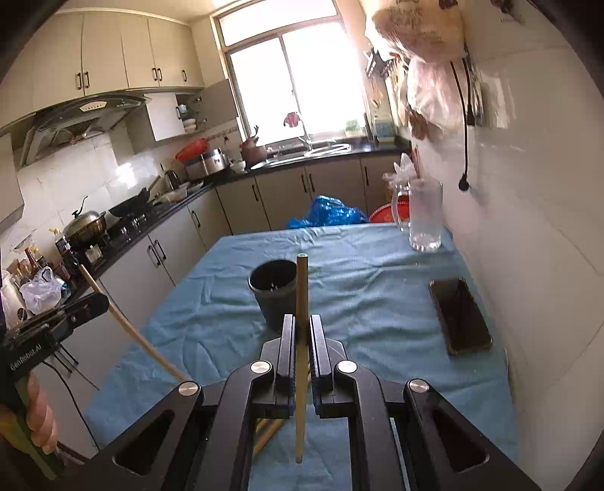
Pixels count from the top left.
depth at the spot at pixel [273, 283] - 382 mm
the spot at pixel [447, 295] distance to camera - 343 mm
measured distance the spot at pixel [190, 429] to the spot at pixel [401, 323] - 352 mm
3D distance between the spot at pixel [197, 114] and the spot at pixel [447, 295] - 2436 mm
depth order the spot at pixel [190, 429] vs the spot at pixel [334, 78] - farther - the spot at pixel [334, 78]
depth reading for the spot at pixel [442, 384] - 230 mm
camera range to the spot at pixel [401, 323] - 335 mm
